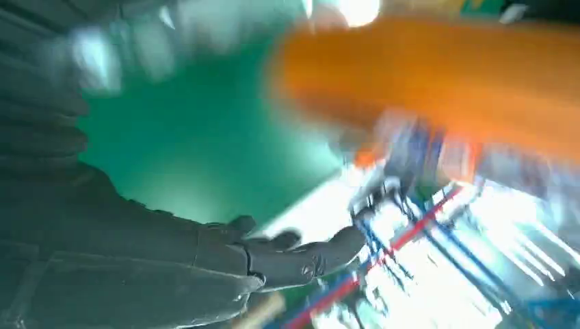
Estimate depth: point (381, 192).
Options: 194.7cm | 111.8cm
111.8cm
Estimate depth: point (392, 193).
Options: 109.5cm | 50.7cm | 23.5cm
109.5cm
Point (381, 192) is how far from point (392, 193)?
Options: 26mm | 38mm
38mm
